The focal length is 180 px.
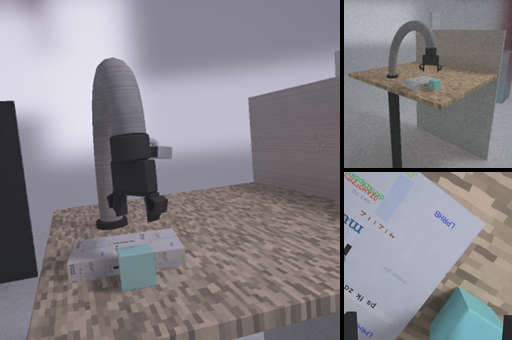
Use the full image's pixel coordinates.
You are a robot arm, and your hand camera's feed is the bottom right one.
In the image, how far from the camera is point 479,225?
0.166 metres

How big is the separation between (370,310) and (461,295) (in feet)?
0.302

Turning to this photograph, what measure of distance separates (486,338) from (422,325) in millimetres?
86

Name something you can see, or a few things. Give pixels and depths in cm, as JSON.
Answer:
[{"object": "book", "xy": [374, 246], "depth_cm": 17.0}, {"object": "block", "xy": [465, 331], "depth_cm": 15.1}]

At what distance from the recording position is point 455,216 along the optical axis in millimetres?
165

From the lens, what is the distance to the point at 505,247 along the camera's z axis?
0.201 metres

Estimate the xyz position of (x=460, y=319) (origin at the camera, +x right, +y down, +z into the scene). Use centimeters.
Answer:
(2.8, 5.3, 15.1)

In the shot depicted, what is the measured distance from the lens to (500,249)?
20.1 cm

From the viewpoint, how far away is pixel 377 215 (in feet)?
0.544

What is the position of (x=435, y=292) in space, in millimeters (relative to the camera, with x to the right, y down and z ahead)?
(9, 42, 210)

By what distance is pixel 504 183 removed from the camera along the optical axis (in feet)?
0.627

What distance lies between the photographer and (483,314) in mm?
160

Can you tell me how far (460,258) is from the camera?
0.668ft
